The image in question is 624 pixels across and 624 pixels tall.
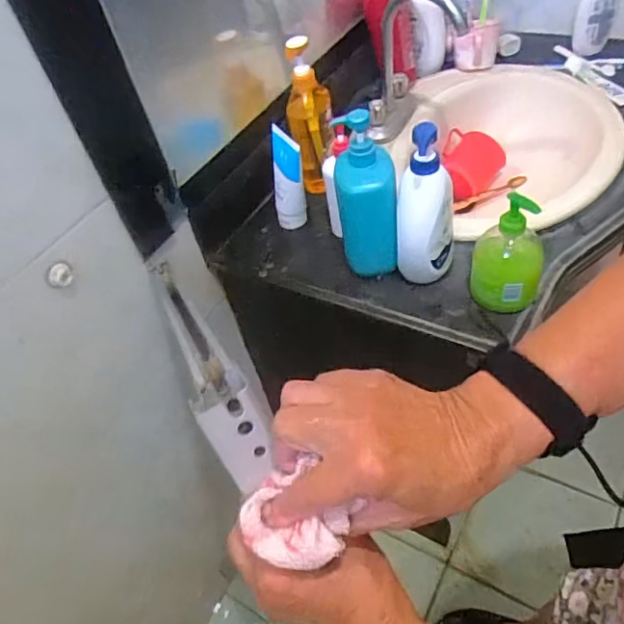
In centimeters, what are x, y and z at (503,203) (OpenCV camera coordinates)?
(36.5, -20.7, 105.1)

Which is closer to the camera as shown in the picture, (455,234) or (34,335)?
(34,335)

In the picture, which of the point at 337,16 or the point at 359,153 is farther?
the point at 337,16

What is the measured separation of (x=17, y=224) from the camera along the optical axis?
611mm

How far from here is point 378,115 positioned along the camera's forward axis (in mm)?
988

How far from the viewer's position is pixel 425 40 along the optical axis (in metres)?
1.12

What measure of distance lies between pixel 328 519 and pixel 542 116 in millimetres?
1001

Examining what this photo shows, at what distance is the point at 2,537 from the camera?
0.74 metres

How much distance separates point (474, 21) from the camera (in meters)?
1.23

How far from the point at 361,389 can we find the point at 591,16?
3.644ft

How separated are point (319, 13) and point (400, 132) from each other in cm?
40.4

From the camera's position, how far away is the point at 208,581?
3.990 ft

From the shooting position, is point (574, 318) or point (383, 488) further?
point (574, 318)

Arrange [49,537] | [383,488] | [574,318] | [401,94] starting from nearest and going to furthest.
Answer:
[383,488] → [574,318] → [49,537] → [401,94]

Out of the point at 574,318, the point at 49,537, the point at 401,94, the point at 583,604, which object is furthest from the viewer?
the point at 401,94

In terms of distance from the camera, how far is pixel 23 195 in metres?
0.61

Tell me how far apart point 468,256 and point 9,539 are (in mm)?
751

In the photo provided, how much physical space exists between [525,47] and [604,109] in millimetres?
234

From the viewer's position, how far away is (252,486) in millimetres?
348

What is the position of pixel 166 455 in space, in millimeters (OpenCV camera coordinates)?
(-240, 237, 908)

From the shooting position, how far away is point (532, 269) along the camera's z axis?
692 mm

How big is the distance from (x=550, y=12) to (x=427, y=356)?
2.924 ft

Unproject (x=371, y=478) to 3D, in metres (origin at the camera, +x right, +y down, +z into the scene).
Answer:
(0.032, 0.089, 0.294)
